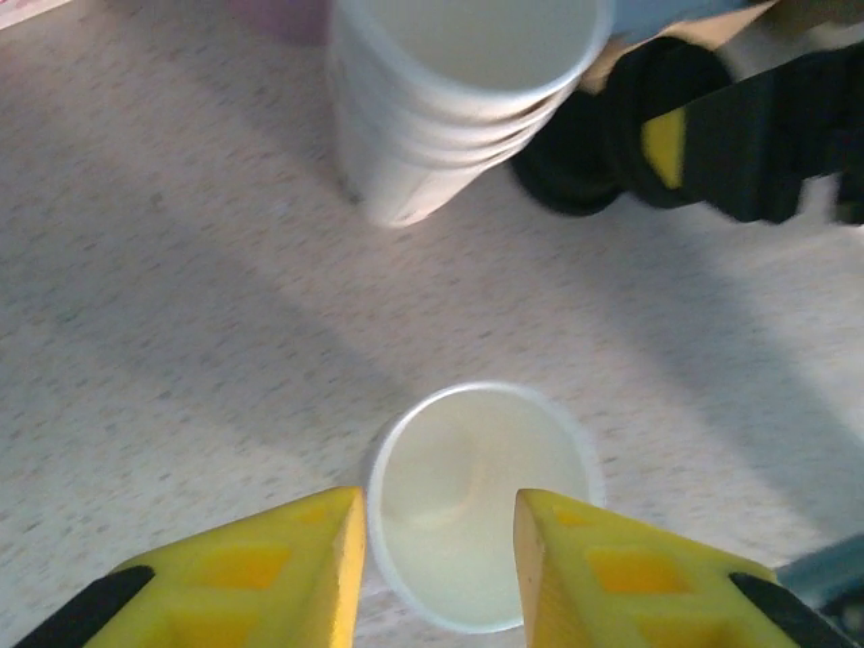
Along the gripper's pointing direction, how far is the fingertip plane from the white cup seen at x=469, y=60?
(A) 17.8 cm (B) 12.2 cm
B
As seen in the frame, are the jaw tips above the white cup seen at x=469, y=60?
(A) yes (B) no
B
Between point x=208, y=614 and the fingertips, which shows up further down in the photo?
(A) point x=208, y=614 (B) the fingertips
A
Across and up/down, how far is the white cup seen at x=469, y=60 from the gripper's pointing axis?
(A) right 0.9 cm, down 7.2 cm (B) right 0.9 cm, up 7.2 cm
B
